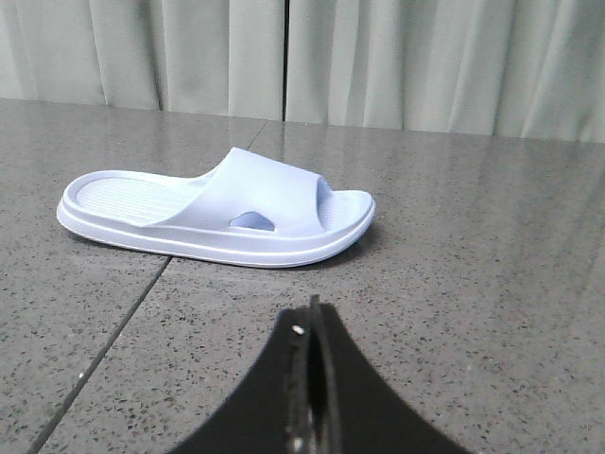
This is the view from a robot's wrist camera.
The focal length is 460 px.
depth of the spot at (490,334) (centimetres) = 27.2
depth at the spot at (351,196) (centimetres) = 38.5
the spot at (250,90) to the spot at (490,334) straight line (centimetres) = 57.0
